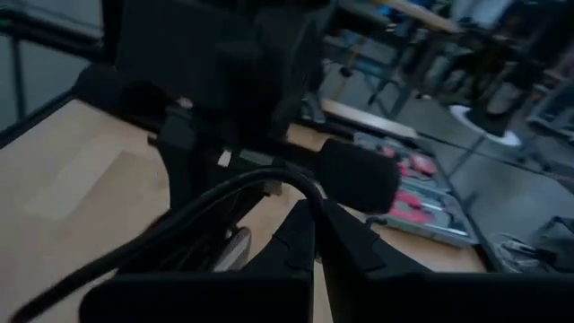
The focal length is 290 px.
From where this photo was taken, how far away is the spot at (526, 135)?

About 345.1 centimetres from the camera.

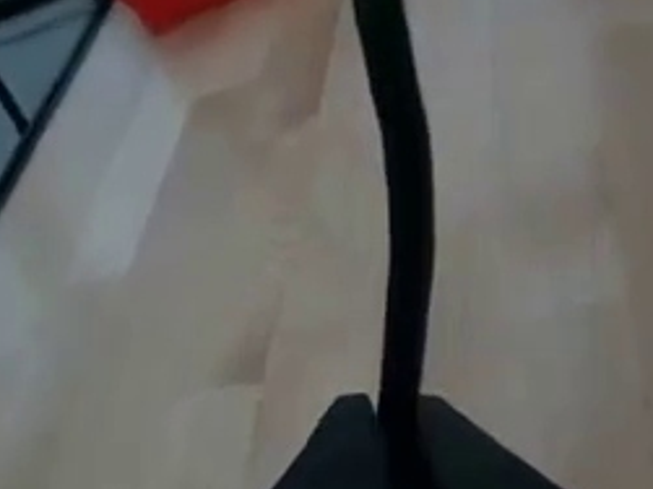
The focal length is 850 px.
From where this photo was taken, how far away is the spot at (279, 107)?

About 43.7 centimetres from the camera.

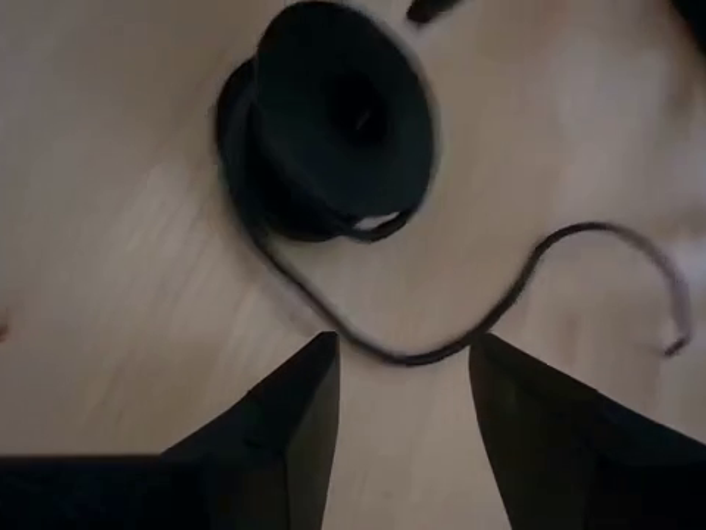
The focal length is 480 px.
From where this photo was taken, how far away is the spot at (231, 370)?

About 14.5 centimetres from the camera.

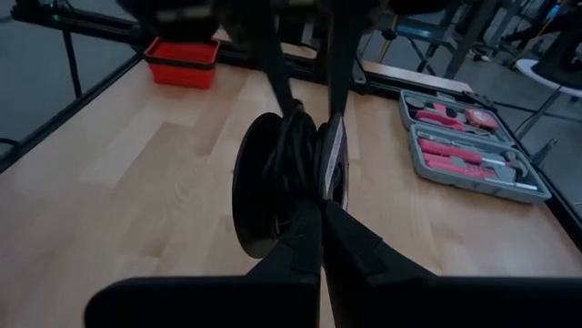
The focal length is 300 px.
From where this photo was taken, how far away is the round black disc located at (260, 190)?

About 13.1 centimetres from the camera.

